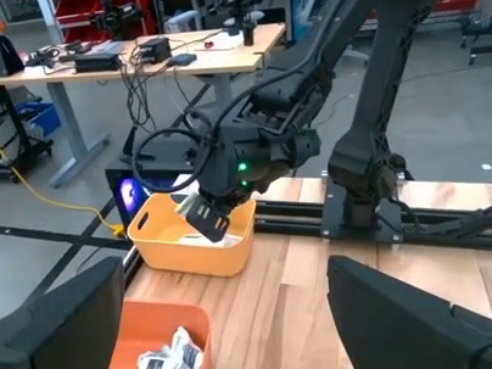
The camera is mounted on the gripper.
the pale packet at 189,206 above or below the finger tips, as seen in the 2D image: Above.
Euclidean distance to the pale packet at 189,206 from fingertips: 41.1 cm.
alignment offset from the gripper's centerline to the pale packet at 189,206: 1.7 cm to the left, 12.0 cm down.
